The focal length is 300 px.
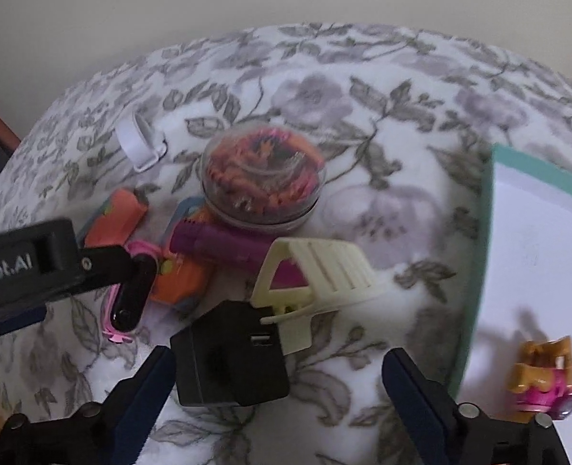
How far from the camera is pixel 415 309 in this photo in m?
0.134

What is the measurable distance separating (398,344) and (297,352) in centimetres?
5.1

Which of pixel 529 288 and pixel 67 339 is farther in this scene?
pixel 67 339

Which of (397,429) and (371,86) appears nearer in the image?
(397,429)

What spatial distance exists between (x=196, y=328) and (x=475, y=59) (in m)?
0.349

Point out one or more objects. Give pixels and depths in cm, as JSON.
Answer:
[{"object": "purple cylinder", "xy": [214, 244], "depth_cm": 14.9}, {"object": "cream slatted plastic clip", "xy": [314, 280], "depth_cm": 10.0}, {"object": "black plug adapter", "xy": [230, 361], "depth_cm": 9.8}]

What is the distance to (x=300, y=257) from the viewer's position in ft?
0.345

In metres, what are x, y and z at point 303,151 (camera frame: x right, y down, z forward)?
(0.010, -0.046, 0.161)

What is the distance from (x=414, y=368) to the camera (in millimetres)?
86

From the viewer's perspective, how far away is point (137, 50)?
0.441 m

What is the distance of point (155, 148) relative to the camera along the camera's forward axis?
0.233m

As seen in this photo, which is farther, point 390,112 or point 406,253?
point 390,112

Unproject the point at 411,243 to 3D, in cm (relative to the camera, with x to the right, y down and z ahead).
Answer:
(6.9, 0.5, 15.2)

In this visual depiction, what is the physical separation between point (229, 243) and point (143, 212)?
3.87 inches

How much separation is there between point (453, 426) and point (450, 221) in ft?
0.399

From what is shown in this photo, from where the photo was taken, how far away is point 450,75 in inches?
8.45

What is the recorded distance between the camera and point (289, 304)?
12.9 centimetres

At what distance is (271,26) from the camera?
336 millimetres
